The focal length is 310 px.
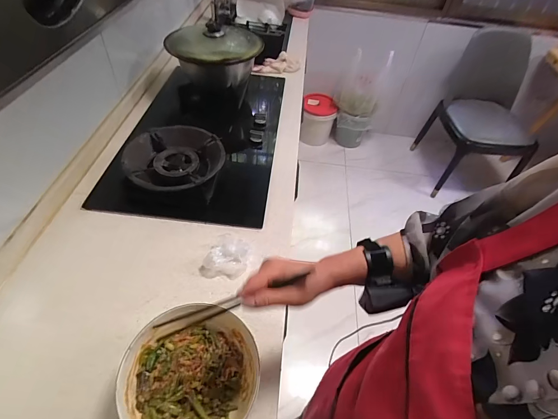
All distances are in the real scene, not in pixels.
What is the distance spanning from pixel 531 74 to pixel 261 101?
1.985 metres

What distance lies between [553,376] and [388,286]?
0.842 ft

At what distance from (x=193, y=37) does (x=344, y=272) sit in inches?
34.96

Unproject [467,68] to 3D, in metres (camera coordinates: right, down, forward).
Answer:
(0.792, -0.594, 1.316)

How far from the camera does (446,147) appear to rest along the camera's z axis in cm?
168.0

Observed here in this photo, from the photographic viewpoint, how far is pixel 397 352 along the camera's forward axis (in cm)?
27.9

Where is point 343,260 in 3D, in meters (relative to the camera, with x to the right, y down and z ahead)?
(0.087, 0.069, 0.425)

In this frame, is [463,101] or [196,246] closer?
[196,246]

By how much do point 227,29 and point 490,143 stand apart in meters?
1.181

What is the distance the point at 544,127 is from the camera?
4.237 feet

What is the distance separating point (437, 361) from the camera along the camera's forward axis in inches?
9.27

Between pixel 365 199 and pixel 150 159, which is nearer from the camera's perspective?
pixel 150 159

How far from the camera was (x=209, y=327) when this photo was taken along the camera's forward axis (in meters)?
0.554

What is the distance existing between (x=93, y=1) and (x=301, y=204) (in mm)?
1165

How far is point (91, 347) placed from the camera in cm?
59.2

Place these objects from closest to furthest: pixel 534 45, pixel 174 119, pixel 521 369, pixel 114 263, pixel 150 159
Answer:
1. pixel 521 369
2. pixel 114 263
3. pixel 150 159
4. pixel 174 119
5. pixel 534 45

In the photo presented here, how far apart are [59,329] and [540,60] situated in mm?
1851

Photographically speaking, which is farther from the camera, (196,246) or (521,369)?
(196,246)

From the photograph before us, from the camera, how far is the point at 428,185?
1.678 meters

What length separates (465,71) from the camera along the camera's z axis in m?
1.331

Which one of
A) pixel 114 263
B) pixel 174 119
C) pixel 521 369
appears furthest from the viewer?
pixel 174 119

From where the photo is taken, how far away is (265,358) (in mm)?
568

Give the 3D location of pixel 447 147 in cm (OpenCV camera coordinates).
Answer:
(90.0, -33.4, 167.5)
